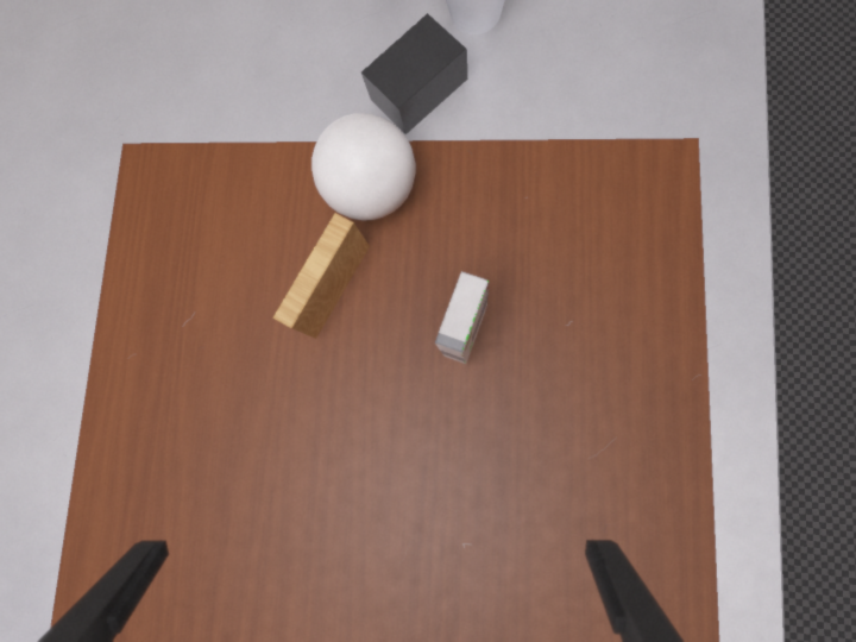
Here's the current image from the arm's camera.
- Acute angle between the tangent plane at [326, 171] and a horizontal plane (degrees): 43 deg
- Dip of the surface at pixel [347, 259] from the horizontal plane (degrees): 90 deg
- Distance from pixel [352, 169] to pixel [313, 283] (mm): 72 mm
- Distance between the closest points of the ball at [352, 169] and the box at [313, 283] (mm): 5 mm
